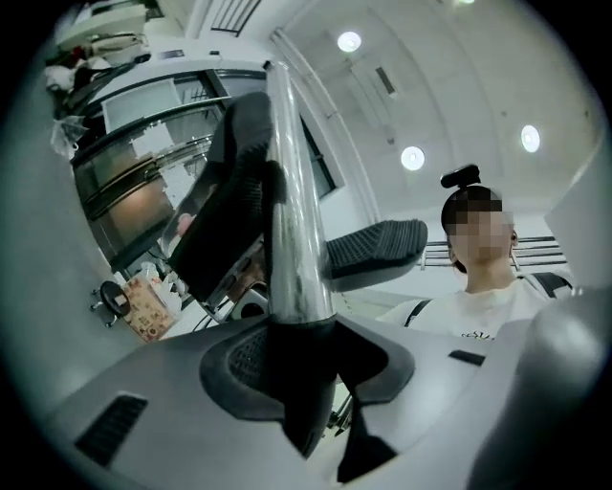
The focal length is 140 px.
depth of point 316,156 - 337 centimetres
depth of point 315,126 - 303 centimetres
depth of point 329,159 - 340 centimetres
